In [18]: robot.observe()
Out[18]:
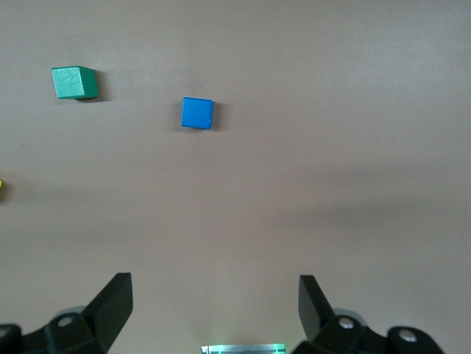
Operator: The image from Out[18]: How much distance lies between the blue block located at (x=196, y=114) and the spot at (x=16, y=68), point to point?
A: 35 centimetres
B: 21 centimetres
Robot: A
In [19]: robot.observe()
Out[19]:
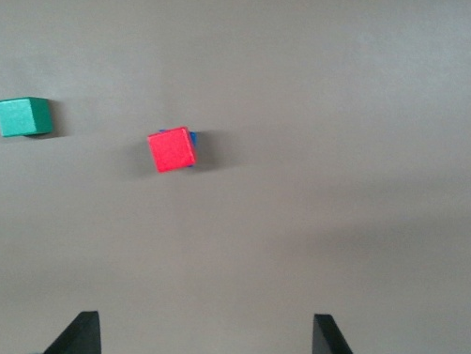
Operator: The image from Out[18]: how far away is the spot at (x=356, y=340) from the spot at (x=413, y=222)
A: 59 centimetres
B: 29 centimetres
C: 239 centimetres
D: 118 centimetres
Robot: A
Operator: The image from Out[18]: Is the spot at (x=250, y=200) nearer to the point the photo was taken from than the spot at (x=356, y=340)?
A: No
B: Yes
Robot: A
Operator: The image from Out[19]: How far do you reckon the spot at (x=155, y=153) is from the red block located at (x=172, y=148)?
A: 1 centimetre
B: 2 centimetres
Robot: B
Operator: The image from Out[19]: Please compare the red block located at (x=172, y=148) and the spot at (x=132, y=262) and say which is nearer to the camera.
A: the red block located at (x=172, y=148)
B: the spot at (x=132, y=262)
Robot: A
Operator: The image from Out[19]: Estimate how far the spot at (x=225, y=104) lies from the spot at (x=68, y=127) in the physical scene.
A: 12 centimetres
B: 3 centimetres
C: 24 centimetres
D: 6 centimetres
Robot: C
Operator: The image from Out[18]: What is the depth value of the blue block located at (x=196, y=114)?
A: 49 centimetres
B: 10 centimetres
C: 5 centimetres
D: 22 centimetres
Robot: A
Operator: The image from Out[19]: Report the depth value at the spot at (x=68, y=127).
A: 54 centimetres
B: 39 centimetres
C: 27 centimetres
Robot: A
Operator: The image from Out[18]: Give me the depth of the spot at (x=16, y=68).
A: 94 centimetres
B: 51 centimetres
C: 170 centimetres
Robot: B
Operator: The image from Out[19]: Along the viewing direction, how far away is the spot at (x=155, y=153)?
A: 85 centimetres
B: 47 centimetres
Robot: B
